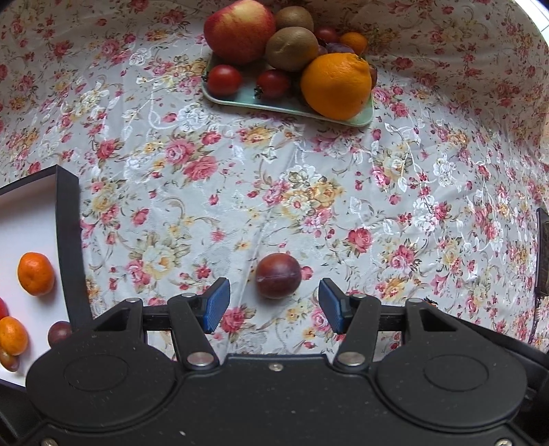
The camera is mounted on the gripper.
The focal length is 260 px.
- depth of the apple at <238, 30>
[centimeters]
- 18.5 cm.
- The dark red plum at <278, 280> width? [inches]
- 1.4 in.
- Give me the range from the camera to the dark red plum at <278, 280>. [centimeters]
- 18.6 cm.
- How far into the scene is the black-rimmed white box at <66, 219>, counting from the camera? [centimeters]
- 16.5 cm.
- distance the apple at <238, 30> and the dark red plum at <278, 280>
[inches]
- 8.8 in.
